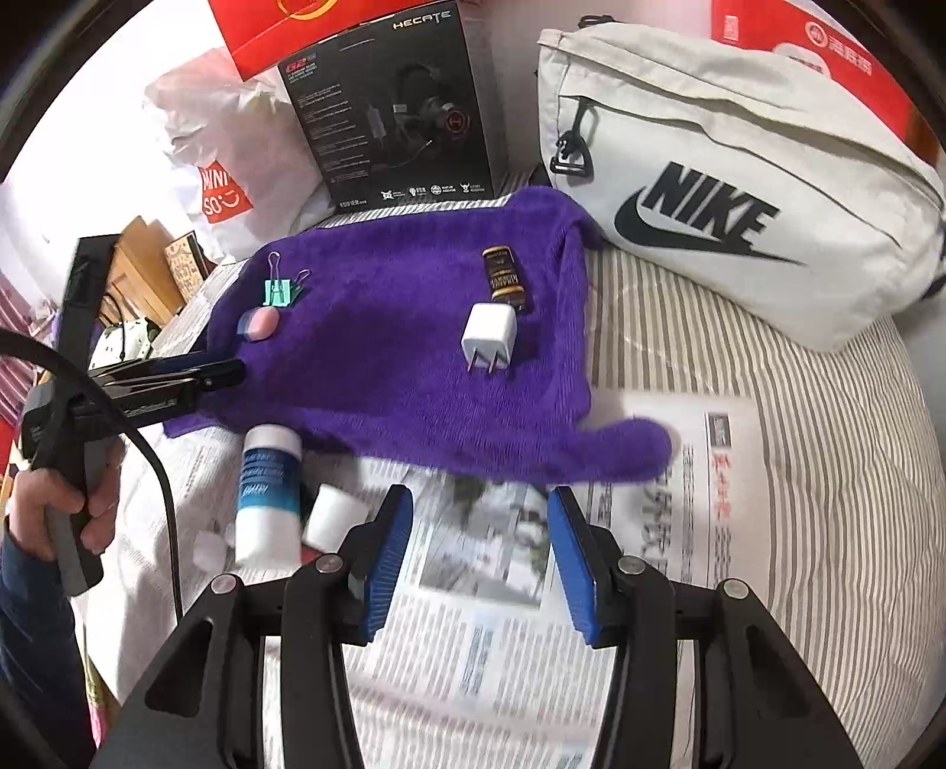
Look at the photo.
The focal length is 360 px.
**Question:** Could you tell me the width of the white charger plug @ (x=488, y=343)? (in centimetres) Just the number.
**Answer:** 3.0

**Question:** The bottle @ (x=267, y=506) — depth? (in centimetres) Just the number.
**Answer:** 15.3

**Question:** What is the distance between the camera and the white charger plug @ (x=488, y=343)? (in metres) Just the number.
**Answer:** 0.205

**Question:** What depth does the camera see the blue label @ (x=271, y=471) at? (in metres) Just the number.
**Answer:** 0.164

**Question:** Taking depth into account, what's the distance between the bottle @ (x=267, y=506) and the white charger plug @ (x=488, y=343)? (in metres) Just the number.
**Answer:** 0.148

